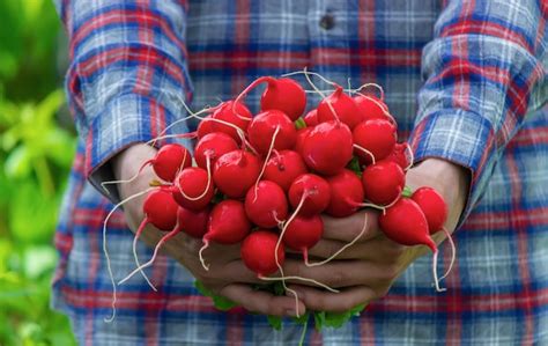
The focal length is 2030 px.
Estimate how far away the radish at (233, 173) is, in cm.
130.1
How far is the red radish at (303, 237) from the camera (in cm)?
131.3
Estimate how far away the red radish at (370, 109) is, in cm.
135.3
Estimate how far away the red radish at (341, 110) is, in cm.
133.2
